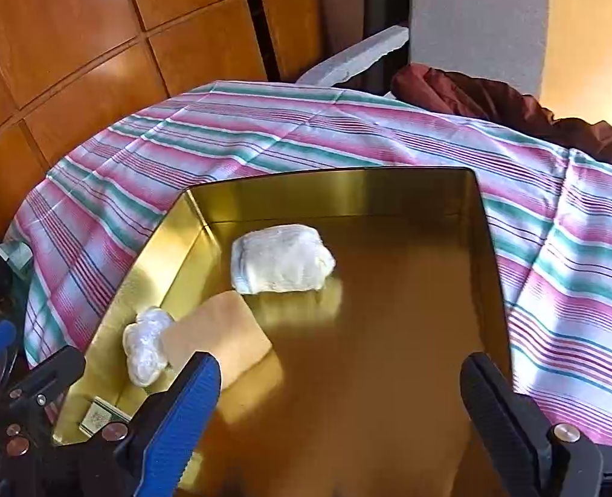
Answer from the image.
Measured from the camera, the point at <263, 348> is 0.25 metres away.
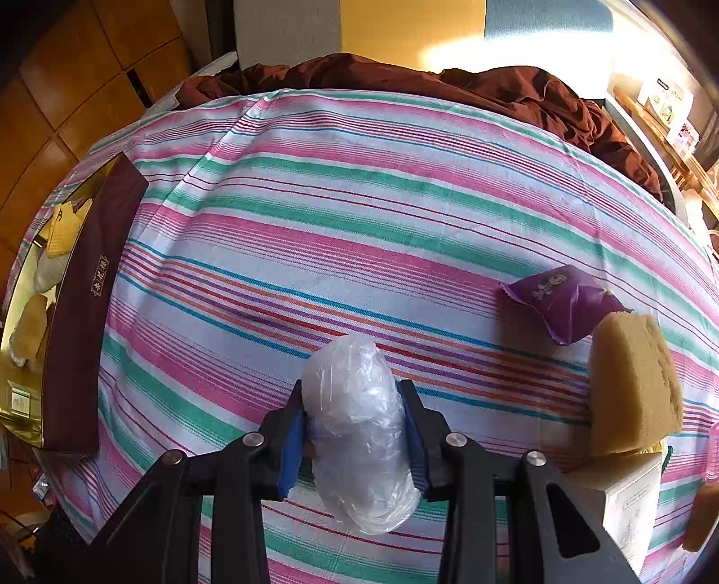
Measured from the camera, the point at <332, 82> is 0.24 metres away.
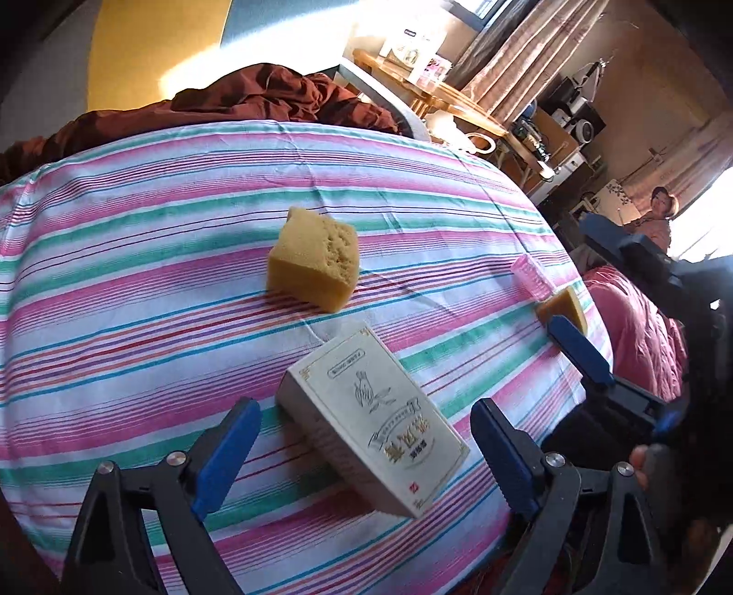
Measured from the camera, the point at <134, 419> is 0.11 metres away.
